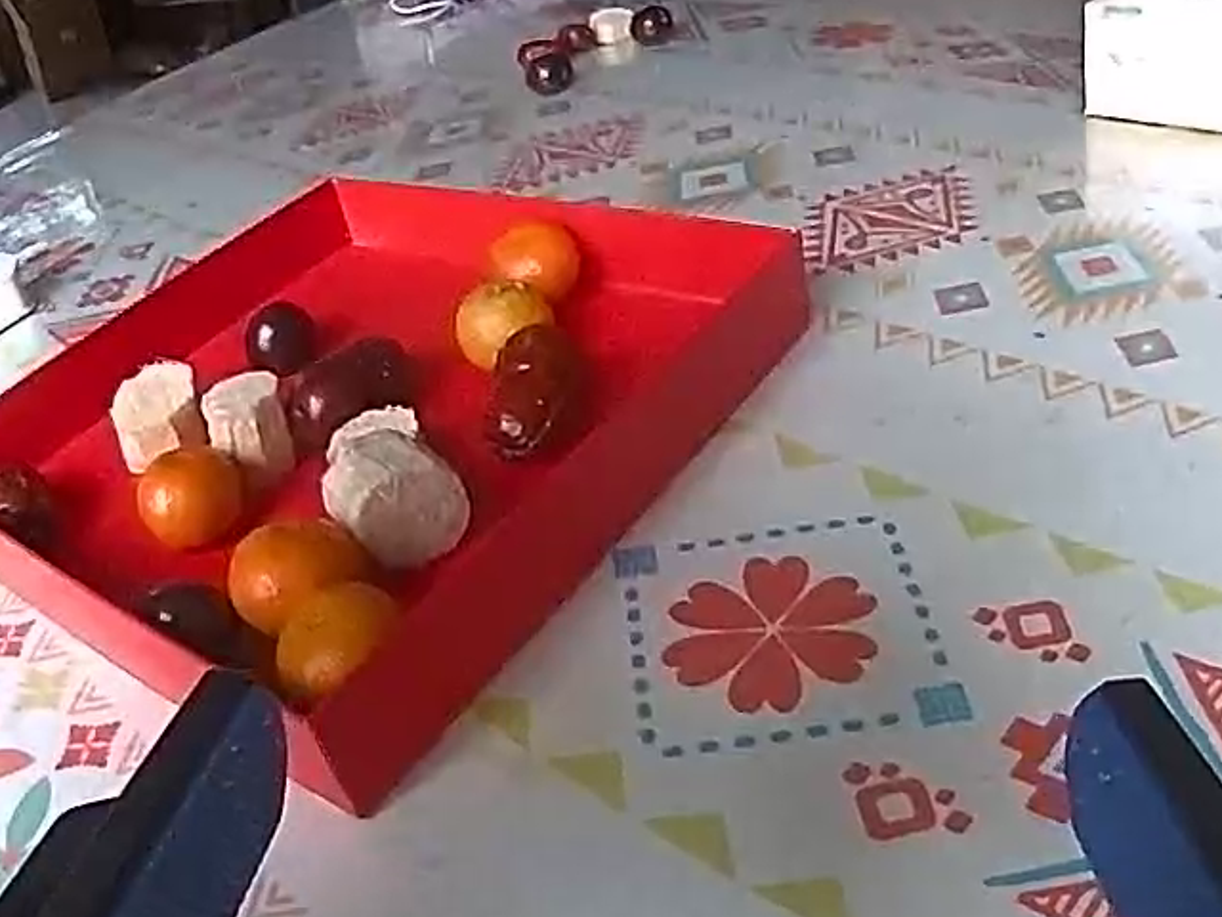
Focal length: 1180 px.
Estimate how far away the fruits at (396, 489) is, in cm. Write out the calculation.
Real size ≈ 3.4 cm
Opposite edges: (343, 529), (442, 456)
Size in the image = √((442 − 343)² + (529 − 456)²) = 123 px
Depth = focal length × real size / size in the image = 1180 × 3.4 / 123 = 32.6 cm
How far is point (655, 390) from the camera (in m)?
0.332
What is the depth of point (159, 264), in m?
0.558
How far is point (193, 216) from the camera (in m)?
0.605
